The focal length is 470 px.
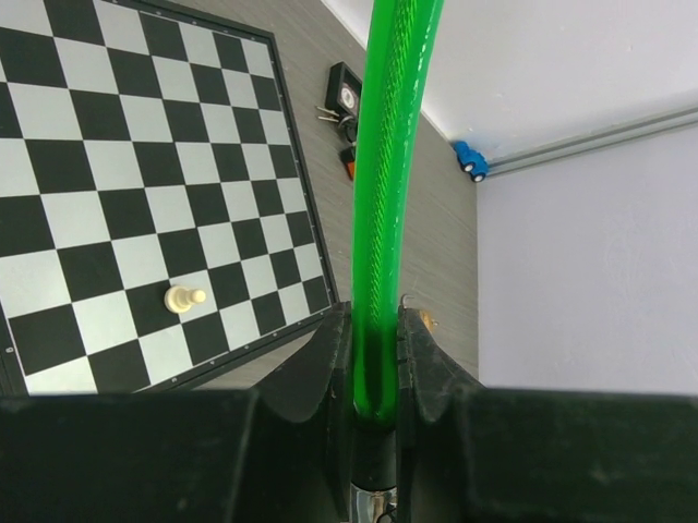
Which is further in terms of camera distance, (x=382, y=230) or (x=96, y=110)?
(x=96, y=110)

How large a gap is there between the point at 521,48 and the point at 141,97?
57.5 centimetres

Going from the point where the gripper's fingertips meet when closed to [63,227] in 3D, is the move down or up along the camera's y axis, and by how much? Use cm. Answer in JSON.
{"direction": "up", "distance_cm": 4.1}

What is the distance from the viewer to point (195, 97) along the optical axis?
1.364 ft

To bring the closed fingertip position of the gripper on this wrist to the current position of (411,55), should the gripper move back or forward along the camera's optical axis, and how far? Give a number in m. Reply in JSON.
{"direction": "back", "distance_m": 0.058}

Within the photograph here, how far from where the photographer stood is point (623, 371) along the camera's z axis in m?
0.73

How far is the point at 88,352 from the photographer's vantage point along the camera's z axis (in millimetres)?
316

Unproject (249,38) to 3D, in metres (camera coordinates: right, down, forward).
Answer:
(-0.100, -0.225, 0.481)

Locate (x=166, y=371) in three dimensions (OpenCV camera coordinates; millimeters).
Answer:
(-134, 81, 355)

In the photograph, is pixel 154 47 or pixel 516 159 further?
pixel 516 159

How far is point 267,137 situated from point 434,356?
1.376ft

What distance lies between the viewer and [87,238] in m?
0.33

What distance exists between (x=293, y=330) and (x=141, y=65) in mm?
261

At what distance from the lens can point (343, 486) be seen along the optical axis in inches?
3.96

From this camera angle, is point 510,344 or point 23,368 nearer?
point 23,368

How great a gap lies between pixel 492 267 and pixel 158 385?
0.72 meters

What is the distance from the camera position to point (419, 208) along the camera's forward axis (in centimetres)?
76.2

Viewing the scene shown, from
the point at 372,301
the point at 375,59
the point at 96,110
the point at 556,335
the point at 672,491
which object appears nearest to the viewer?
the point at 672,491

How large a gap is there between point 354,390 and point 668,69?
0.84 m

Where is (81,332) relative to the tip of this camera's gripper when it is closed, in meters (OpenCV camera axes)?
(-0.179, 0.027, 0.164)

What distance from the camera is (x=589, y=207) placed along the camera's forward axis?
851 mm

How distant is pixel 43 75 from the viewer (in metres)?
0.32

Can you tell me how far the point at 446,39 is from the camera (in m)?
0.70

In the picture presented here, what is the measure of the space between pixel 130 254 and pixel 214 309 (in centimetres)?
8.0

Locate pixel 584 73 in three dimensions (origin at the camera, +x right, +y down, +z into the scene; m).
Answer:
(0.382, -0.306, 0.738)

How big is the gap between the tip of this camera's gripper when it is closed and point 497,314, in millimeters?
795

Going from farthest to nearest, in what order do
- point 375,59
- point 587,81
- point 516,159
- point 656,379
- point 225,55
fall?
point 516,159
point 587,81
point 656,379
point 225,55
point 375,59
